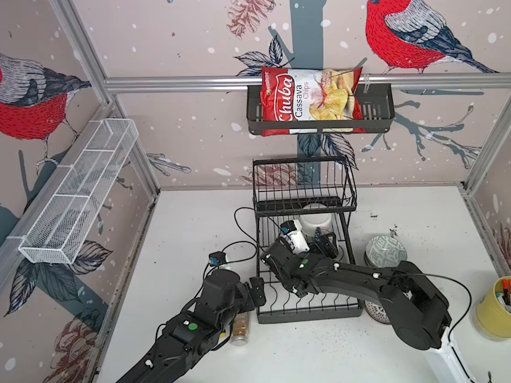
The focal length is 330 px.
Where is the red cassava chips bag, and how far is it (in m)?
(287, 95), 0.893 m
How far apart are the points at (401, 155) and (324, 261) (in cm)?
67.2
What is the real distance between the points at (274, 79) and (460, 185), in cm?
82.2
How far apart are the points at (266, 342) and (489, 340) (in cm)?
58.7
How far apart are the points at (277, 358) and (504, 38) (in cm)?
103.1
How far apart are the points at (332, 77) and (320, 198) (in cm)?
42.1
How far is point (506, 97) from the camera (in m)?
0.998
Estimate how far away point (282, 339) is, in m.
0.881
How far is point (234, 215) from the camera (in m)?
0.758
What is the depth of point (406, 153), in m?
1.168
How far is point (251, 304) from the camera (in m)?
0.733
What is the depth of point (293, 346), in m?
0.860
